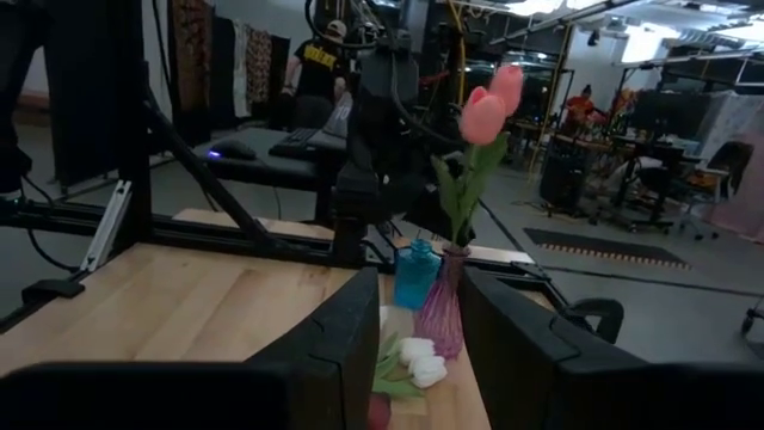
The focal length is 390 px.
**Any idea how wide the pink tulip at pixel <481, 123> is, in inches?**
1.7 in

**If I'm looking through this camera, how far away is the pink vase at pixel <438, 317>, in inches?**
19.2 in

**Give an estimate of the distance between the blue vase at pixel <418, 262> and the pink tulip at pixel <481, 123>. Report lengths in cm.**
25.0 cm

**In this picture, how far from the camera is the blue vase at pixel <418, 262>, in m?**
0.571 m

